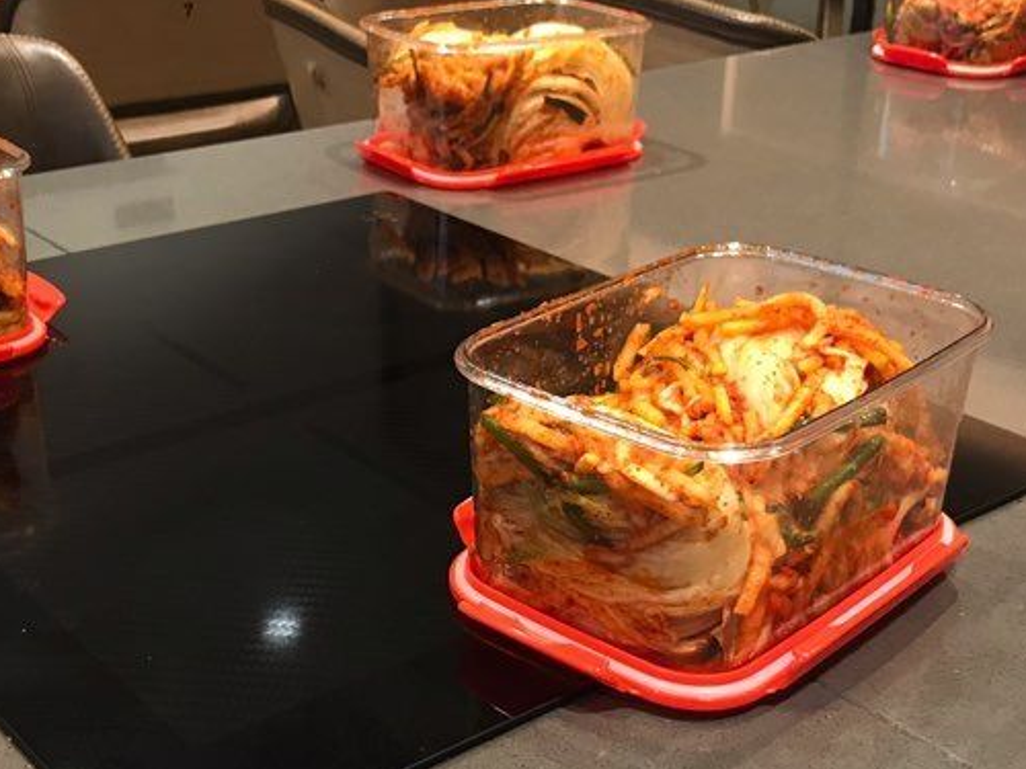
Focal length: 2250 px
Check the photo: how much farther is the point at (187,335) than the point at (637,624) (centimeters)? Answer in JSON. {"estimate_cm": 21.1}
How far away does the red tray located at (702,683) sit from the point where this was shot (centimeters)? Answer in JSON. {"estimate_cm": 90.1}
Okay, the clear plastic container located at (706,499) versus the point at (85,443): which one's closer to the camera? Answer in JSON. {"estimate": "clear plastic container located at (706,499)"}
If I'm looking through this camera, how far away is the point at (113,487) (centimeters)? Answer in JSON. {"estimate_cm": 100.4}
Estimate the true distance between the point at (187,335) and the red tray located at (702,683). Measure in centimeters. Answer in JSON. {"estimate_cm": 35.2}
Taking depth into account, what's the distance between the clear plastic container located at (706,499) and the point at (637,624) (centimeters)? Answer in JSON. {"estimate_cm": 6.3}
